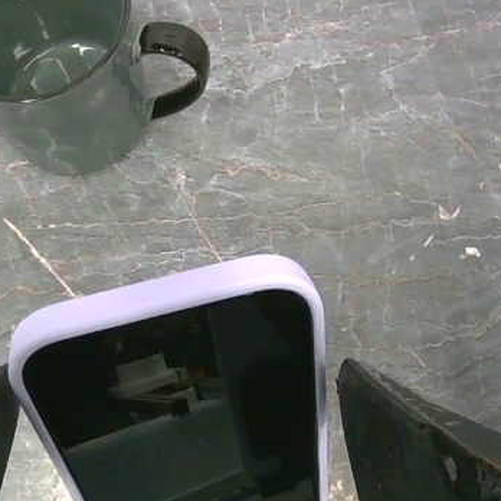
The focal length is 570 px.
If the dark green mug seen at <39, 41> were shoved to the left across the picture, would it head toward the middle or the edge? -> The edge.
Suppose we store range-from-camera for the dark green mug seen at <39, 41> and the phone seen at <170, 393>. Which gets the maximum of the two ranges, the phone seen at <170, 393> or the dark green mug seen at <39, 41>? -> The dark green mug.
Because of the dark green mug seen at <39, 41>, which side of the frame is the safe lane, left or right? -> Right.
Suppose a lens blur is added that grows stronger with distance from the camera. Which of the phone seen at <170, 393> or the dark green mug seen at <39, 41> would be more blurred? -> The dark green mug.
